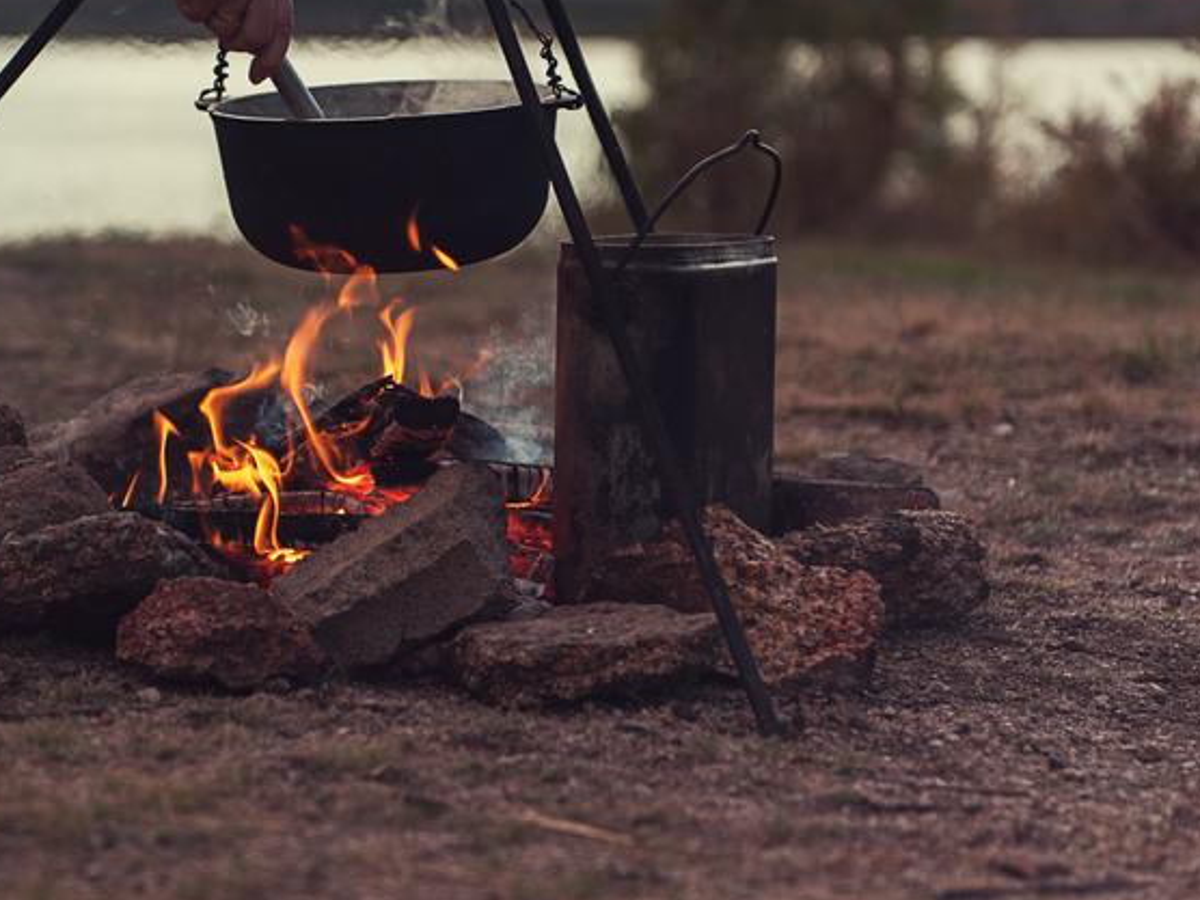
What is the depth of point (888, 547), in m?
3.58
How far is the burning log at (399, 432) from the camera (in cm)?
386.3
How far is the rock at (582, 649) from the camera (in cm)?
303.3
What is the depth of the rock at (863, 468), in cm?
414.8
